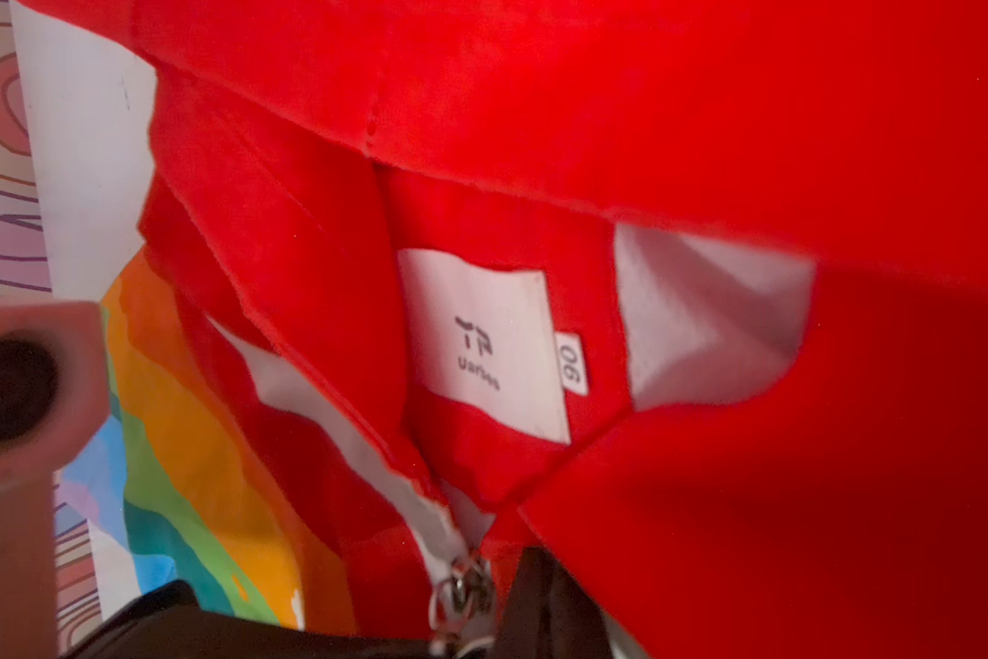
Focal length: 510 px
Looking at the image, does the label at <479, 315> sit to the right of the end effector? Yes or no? no
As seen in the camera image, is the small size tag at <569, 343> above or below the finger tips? above
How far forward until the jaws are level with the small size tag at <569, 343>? 1.3 centimeters
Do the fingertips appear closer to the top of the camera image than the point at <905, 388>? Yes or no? no
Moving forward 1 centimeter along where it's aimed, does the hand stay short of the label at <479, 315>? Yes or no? yes
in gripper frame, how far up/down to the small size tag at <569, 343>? up: 3.8 centimeters
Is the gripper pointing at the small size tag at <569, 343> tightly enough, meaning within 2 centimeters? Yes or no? no
